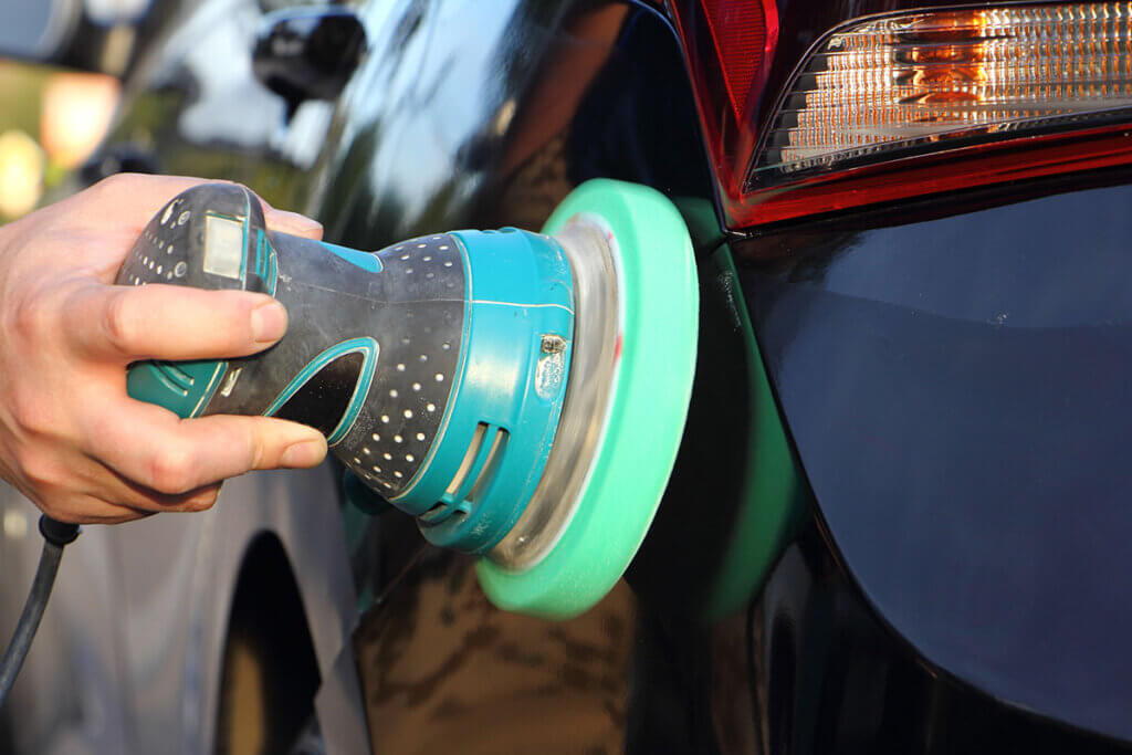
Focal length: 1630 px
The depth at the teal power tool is five hundred fourteen millimetres.
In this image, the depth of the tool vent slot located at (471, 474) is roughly five hundred twenty-seven millimetres.
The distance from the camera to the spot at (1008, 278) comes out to four hundred forty-four millimetres.
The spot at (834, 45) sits four hundred fifty-five millimetres from the camera.
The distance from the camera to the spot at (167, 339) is four hundred sixty-eight millimetres.
